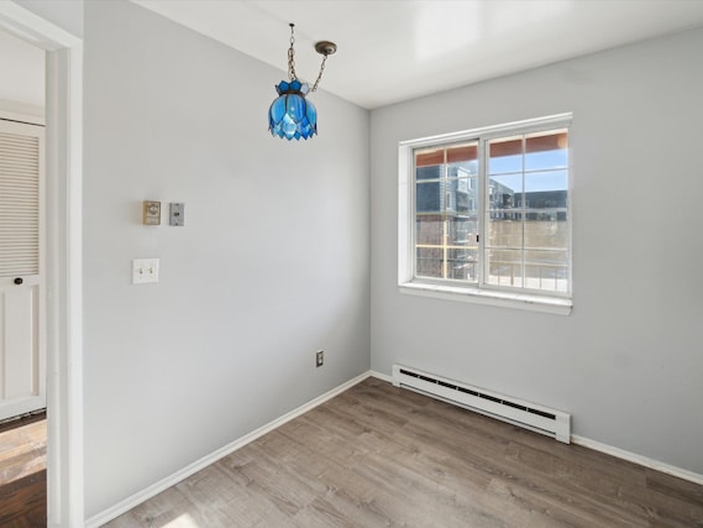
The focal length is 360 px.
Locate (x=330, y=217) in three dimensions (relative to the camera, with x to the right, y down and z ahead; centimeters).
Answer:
(-18, -39, 301)

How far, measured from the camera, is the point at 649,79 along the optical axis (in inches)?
86.2

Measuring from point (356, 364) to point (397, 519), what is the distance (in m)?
1.63

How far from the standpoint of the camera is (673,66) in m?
2.12

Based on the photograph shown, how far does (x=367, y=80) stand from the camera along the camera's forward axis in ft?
8.98

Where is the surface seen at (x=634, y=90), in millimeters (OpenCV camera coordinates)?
(1673, -1027, 2229)

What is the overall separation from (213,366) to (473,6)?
7.99 ft

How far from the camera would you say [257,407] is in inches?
97.1

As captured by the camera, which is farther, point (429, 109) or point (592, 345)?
point (429, 109)

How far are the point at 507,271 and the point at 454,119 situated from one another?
1.27 m

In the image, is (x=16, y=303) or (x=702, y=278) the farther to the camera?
(x=16, y=303)

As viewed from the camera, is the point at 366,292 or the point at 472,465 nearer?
the point at 472,465

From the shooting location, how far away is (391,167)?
10.9 ft

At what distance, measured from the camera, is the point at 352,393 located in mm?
3143

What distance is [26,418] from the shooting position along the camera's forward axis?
2675mm

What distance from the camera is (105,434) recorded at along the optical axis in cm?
171

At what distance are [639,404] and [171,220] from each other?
295 cm

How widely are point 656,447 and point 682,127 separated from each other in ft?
6.06

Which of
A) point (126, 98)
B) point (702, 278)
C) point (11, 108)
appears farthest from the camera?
point (11, 108)

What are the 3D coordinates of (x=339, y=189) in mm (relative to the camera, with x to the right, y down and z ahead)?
(-112, -630, 3088)

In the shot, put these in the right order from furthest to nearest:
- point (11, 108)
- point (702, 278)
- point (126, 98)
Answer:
point (11, 108) > point (702, 278) > point (126, 98)

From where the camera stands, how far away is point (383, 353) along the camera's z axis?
3.44 metres

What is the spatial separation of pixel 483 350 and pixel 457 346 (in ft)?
0.68
